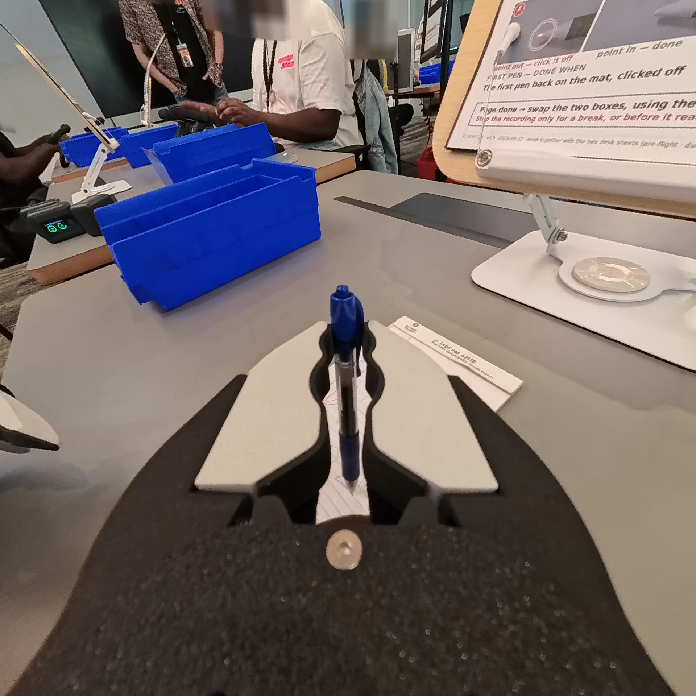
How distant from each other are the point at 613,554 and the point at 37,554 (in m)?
0.348

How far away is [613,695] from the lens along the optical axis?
36 millimetres

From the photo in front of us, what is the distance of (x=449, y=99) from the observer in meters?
0.263

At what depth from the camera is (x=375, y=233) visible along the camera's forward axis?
473mm

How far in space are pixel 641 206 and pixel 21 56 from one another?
4.801 meters

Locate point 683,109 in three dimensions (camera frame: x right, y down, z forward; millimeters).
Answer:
(188, -134, 163)

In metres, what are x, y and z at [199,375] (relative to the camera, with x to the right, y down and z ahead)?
(-0.151, 0.027, 0.297)

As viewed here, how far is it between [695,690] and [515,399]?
0.146 meters

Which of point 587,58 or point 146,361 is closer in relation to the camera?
point 587,58

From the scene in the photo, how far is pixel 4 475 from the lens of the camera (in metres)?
0.244

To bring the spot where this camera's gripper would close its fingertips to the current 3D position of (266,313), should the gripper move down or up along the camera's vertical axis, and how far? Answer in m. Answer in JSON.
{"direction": "up", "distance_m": 0.033}

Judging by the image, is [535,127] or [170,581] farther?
[535,127]

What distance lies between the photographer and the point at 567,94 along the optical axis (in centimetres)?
20.0

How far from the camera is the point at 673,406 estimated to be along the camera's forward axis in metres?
0.202

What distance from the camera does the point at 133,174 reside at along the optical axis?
1.128m

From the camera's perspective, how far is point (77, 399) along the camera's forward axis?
29.7cm

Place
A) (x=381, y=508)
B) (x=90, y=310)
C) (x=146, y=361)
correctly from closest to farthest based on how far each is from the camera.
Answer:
(x=381, y=508) → (x=146, y=361) → (x=90, y=310)

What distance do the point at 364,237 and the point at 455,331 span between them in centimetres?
25.7

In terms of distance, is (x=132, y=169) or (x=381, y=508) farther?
(x=132, y=169)

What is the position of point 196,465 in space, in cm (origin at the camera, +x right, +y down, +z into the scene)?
(-3.5, 2.7, 6.7)

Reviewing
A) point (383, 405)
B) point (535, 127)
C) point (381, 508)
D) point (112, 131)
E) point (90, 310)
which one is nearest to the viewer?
point (383, 405)

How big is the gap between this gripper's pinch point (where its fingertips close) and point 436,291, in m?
0.227

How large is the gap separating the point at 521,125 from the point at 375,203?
374mm

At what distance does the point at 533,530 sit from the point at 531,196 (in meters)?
0.297

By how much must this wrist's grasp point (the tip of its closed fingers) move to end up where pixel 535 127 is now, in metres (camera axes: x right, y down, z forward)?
(0.139, -0.152, 0.071)

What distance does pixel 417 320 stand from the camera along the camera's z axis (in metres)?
0.307

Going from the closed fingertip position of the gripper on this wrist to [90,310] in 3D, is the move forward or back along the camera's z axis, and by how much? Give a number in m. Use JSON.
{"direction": "forward", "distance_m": 0.288}
